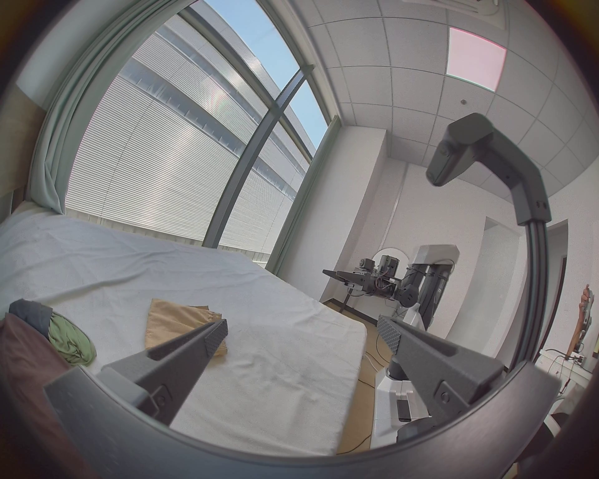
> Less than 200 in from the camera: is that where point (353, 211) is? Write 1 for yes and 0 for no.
1
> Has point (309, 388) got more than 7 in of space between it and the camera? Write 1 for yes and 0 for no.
1
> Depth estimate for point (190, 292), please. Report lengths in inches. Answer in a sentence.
Point (190, 292) is at a depth of 24.0 in.
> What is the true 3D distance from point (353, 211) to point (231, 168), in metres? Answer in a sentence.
A straight line from point (353, 211) to point (231, 168) would be 1.602 m long.
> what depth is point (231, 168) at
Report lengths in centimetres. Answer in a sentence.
The distance between the lens and point (231, 168) is 146.3 cm.
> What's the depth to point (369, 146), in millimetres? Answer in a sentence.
The camera sees point (369, 146) at a depth of 2212 mm.
